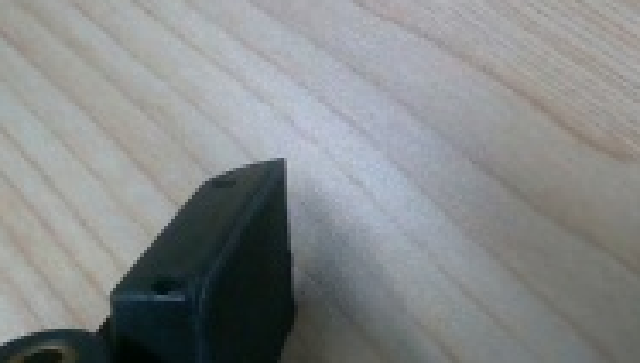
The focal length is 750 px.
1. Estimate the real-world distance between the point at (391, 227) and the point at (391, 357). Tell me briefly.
Looks like 2.0 centimeters.
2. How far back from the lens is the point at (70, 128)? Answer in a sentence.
That's 13.0 centimeters.
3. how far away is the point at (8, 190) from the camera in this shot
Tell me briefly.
Looks like 12.5 centimeters.
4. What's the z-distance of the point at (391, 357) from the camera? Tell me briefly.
Close to 10.3 centimeters.
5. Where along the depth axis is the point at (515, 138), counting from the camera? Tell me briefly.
11.8 centimeters from the camera.
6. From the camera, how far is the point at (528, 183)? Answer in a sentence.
It's about 11.4 centimeters away.
